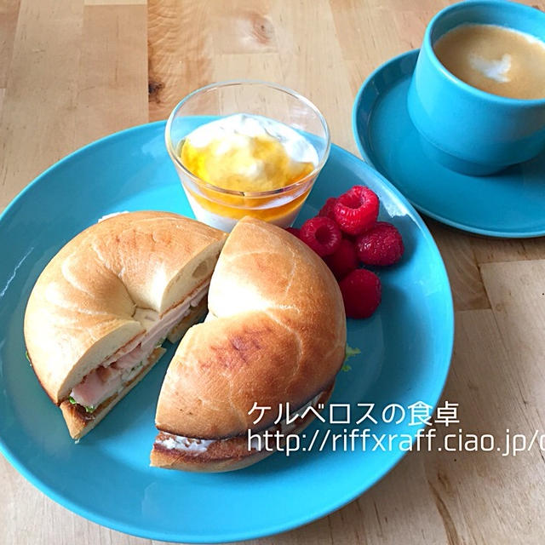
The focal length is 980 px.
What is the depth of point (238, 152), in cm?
45.3
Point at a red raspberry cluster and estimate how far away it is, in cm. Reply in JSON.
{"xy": [354, 245], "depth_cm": 46.0}
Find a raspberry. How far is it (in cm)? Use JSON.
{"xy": [360, 293], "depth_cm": 43.9}
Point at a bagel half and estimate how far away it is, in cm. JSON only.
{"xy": [251, 351], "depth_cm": 39.1}
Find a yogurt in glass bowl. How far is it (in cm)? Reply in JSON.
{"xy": [247, 152], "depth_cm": 45.2}
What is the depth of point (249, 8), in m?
0.585
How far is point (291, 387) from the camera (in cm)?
39.1
